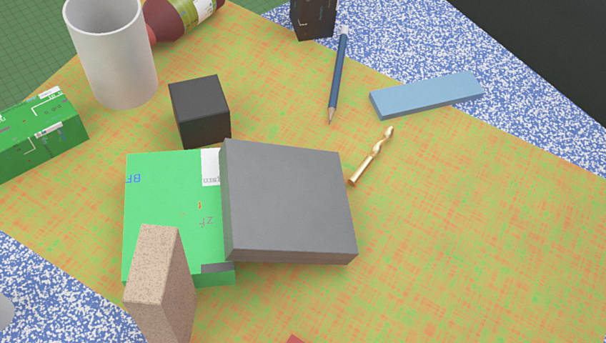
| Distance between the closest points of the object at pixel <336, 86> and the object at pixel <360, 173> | 5.0 cm |
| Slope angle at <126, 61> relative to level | 90 degrees |
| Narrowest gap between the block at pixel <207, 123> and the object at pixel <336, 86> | 10.0 cm |
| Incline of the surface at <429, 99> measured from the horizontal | 0 degrees |
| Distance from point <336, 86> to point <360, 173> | 11.0 cm |
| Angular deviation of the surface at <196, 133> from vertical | 0 degrees |
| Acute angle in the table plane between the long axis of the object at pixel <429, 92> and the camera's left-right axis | 19 degrees |
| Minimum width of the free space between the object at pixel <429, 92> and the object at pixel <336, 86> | 3.2 cm |
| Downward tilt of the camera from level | 58 degrees |
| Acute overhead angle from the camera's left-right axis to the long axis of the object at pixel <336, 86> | 81 degrees |
